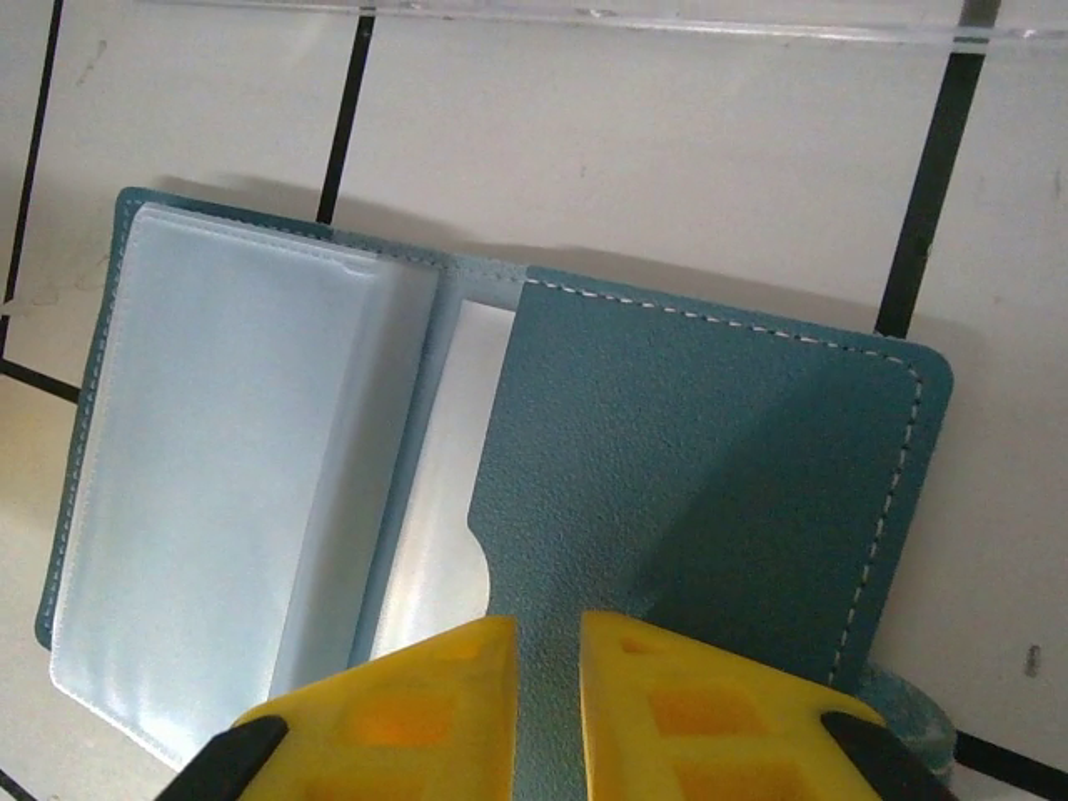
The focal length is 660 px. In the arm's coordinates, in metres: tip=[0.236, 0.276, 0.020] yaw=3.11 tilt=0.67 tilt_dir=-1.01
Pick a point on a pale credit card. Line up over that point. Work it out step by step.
Pale credit card: at (438, 534)
Where the gripper would land: (558, 644)
Error right in the picture: about -0.020 m
Error up in the picture: about 0.015 m
Picture right, in the arm's axes = (cos(yaw), sin(yaw)) = (cos(3.11), sin(3.11)) = (-1.000, 0.032)
Picture up, in the arm's axes = (-sin(yaw), cos(yaw)) = (-0.032, -1.000)
Move = error right * picture right + error up * picture up = -0.020 * (-1.000, 0.032) + 0.015 * (-0.032, -1.000) = (0.020, -0.016) m
New position = tip + move = (0.236, 0.276) + (0.020, -0.016) = (0.256, 0.260) m
Length of the move = sqrt(0.020^2 + (-0.016)^2) = 0.026 m
Lined up before the move (within 0.02 m)? 0.026 >= 0.02, so no
